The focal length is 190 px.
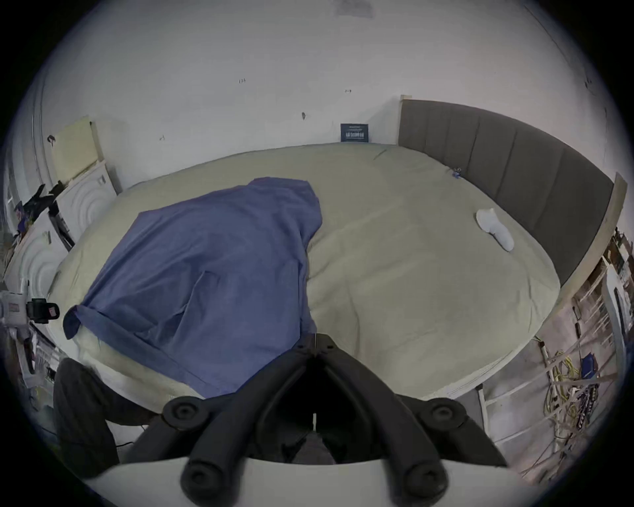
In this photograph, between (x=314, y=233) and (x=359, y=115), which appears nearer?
(x=314, y=233)

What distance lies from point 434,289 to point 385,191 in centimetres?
30.5

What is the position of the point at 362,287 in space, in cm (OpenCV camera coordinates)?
(6.5, 4.9, 26.5)

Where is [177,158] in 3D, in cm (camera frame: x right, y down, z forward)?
(-96.9, -66.4, 95.2)

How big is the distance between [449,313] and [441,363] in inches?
3.00

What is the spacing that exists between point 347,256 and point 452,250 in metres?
0.209

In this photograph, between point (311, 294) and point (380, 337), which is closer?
point (380, 337)

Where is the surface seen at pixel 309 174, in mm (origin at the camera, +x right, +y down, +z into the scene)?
(-26, -266, 588)

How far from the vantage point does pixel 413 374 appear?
0.173 metres

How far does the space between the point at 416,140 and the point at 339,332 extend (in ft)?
3.290

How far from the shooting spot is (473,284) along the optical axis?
0.242 m

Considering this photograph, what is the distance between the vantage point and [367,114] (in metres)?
0.928

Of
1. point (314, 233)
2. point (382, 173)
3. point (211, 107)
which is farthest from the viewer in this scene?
point (211, 107)

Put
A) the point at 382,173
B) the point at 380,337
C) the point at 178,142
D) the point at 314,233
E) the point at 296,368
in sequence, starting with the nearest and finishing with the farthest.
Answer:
1. the point at 296,368
2. the point at 380,337
3. the point at 314,233
4. the point at 382,173
5. the point at 178,142

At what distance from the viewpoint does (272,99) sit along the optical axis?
831 mm

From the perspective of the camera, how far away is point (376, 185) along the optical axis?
0.490m

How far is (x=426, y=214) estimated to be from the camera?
0.381 meters

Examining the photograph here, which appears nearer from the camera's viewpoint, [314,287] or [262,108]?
[314,287]

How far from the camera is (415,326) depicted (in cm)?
21.4

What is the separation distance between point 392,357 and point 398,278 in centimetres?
12.2

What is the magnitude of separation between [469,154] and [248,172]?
831 mm

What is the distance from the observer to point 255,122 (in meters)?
0.910

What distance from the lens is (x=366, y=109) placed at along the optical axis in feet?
2.970
